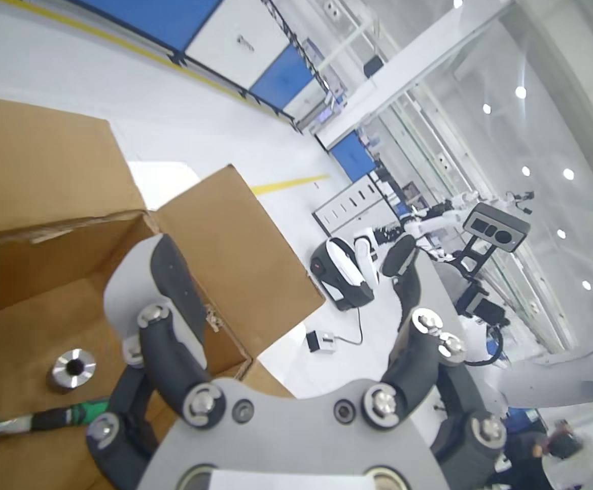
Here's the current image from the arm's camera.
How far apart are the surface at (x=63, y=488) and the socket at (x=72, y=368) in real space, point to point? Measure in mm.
That's roughly 116 mm.
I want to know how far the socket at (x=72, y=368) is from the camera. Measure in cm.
Around 24.6 cm.
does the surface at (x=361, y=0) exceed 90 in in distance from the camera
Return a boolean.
True
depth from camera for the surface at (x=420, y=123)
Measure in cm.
Around 565.9 cm.
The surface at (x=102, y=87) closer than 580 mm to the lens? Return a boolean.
False
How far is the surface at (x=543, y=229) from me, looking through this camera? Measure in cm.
Around 482.1 cm.
